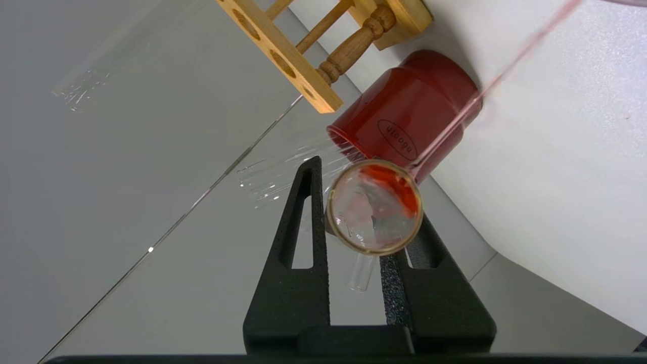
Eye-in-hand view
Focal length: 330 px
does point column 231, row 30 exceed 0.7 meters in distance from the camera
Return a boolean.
false
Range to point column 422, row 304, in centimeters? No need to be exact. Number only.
7
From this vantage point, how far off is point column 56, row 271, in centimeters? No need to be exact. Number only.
40
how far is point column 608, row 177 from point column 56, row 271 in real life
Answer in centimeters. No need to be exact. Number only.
55
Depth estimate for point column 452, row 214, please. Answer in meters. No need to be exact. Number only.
0.51
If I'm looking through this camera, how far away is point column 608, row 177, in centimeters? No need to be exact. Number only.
20
